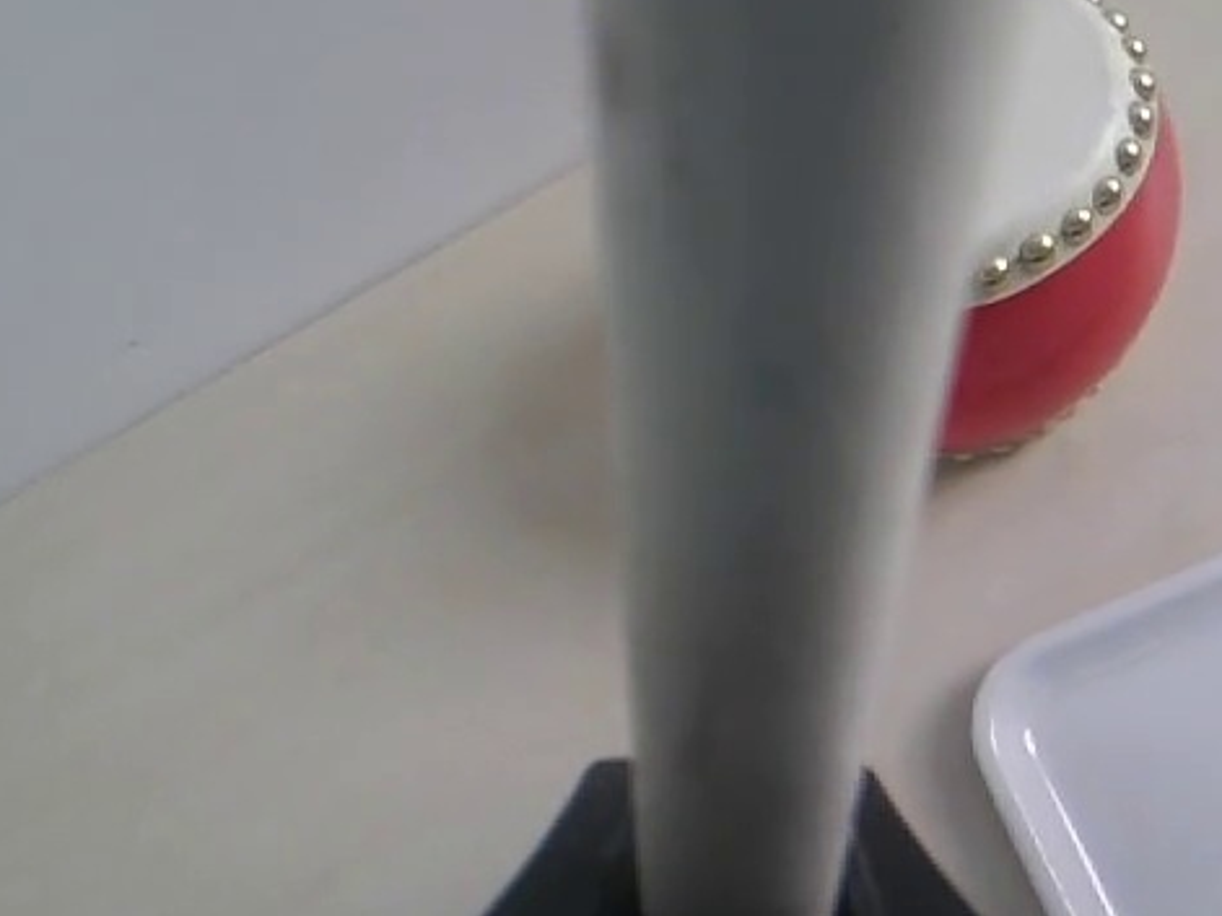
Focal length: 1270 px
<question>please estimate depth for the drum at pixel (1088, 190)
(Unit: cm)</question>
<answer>33.4</answer>
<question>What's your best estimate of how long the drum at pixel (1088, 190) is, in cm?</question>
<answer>12.0</answer>
